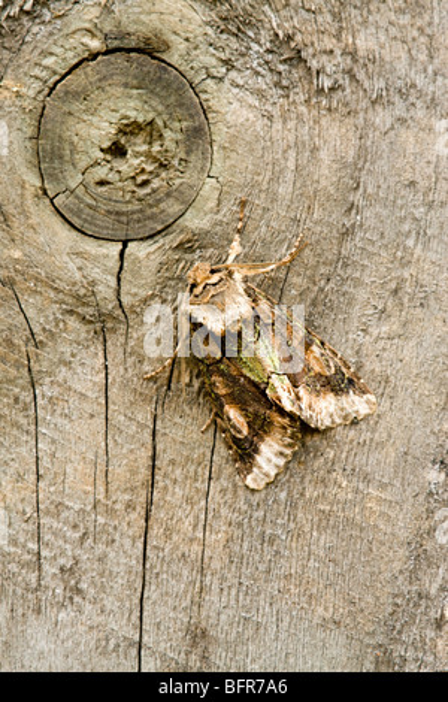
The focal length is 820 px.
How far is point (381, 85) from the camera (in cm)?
8.3
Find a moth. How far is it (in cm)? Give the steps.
Position in the image: (262, 375)
Endpoints: (205, 262), (297, 447)
Apparent span = sqrt((297 - 205)^2 + (447 - 262)^2) = 207 px
Real span: about 2.2 cm
Depth = focal length * real span / apparent span = 820 * 2.2 / 207 = 8.7 cm
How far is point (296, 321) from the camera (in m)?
0.086
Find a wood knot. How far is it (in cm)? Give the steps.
Position in the image: (123, 145)
Endpoints: (117, 239), (129, 51)
Apparent span = sqrt((129 - 117)^2 + (239 - 51)^2) = 188 px
Real span: about 1.8 cm
Depth = focal length * real span / apparent span = 820 * 1.8 / 188 = 7.9 cm
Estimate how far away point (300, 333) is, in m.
0.087
